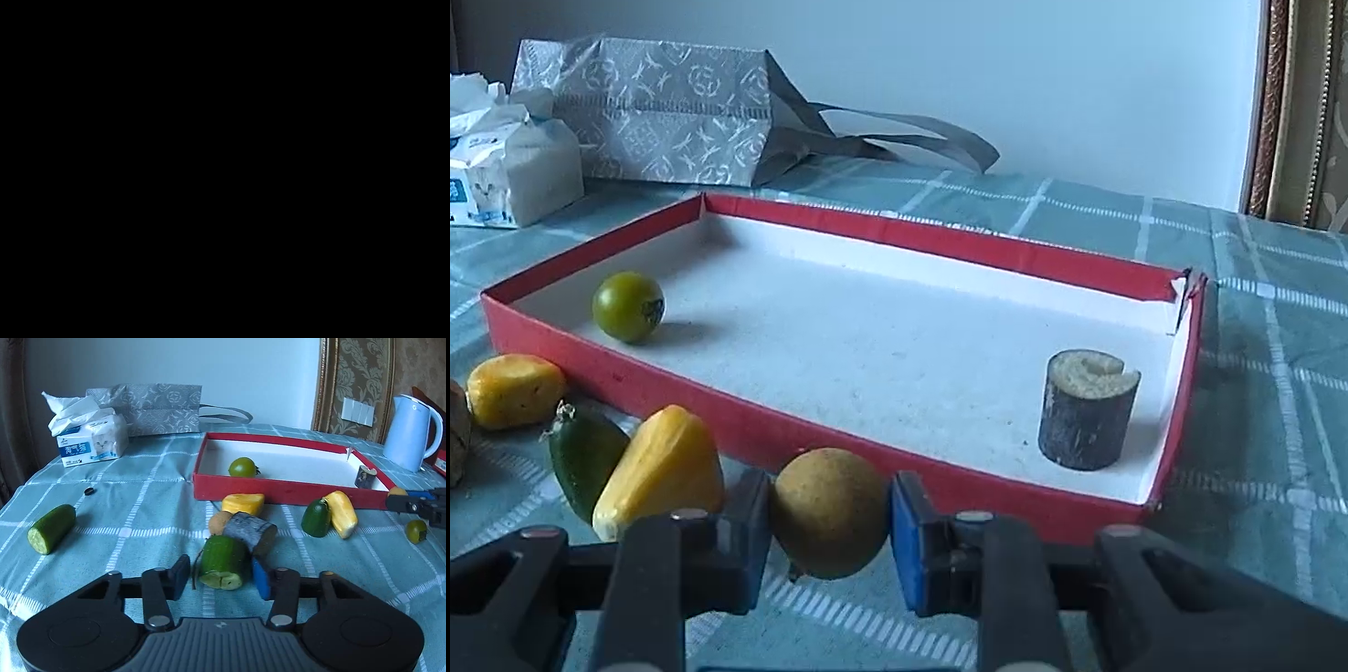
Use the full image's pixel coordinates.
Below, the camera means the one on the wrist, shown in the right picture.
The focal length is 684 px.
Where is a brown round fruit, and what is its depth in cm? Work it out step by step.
Location: (831, 510)
Edges: (829, 447), (829, 580)
Apparent size = 580 - 447 = 133 px
Physical size ≈ 2.6 cm
Depth = focal length * physical size / apparent size = 684 * 2.6 / 133 = 13.4 cm
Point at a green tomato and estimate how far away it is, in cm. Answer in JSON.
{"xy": [627, 307], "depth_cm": 31.4}
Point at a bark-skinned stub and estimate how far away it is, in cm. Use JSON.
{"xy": [1088, 410], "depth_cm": 22.4}
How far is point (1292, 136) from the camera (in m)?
0.510
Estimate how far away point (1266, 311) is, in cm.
34.7
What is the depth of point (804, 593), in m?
0.195
